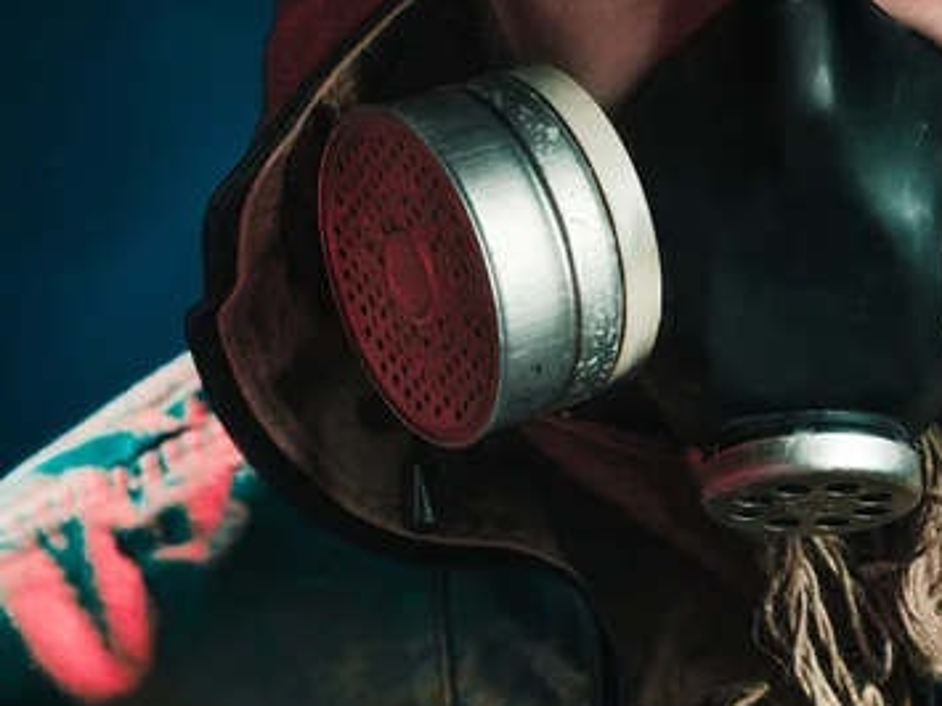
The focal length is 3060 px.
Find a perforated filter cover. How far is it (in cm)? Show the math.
Pixel: (409, 277)
Opposite edges: (359, 110), (463, 441)
Size in the image = sqrt((463 - 359)^2 + (441 - 110)^2) = 347 px
Real size: about 8.3 cm
Depth = focal length * real size / size in the image = 3060 * 8.3 / 347 = 73.2 cm
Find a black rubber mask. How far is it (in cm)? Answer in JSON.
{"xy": [805, 250], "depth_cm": 70.1}
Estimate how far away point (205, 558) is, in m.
0.826
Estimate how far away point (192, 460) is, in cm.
85.4
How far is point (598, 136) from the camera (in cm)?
71.6
